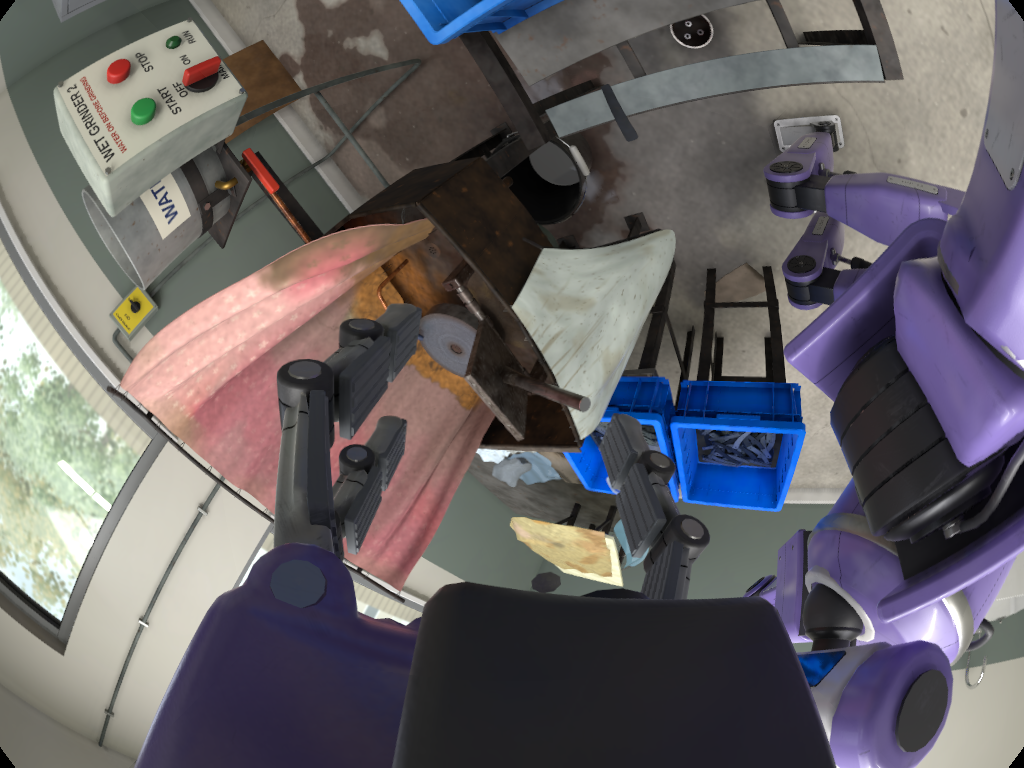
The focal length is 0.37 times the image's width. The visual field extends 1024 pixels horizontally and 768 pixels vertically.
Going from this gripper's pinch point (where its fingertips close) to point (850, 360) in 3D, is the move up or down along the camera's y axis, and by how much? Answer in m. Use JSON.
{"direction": "up", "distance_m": 0.035}

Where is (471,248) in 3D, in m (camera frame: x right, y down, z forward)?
(-0.051, -0.169, 0.450)

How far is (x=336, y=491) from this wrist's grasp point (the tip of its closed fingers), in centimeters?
7.3

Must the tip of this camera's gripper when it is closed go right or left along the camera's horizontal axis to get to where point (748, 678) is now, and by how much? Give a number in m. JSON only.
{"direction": "right", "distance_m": 0.018}

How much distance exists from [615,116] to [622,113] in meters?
0.01

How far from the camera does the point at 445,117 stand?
109.6cm

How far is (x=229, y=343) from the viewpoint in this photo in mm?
481

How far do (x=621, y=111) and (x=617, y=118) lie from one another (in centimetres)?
1.5

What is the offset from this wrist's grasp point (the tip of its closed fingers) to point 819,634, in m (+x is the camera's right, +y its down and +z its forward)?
(0.264, 0.196, 0.042)

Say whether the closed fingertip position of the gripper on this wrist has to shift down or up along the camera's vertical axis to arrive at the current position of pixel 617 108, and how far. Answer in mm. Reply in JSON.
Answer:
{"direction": "up", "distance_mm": 469}

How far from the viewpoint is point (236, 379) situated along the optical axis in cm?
57.7

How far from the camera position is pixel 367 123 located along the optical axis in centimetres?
120.5

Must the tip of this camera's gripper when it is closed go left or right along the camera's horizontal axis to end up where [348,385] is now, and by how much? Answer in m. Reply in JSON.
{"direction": "left", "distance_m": 0.040}

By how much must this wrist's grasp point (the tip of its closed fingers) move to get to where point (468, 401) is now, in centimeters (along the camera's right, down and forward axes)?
(-10.4, 2.4, 75.3)

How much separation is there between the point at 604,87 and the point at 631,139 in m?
0.10

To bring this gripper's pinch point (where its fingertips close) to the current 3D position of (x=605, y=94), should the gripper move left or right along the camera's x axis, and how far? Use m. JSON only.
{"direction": "right", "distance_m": 0.153}

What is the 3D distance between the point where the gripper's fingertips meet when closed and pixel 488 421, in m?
0.71

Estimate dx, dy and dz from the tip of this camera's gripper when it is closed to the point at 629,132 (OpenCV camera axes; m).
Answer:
(0.197, -0.438, 0.361)

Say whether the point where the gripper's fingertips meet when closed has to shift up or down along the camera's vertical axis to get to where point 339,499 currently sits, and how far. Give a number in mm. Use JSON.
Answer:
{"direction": "down", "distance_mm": 22}

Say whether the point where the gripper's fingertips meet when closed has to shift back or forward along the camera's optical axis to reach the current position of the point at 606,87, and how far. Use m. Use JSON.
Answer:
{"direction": "forward", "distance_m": 0.313}
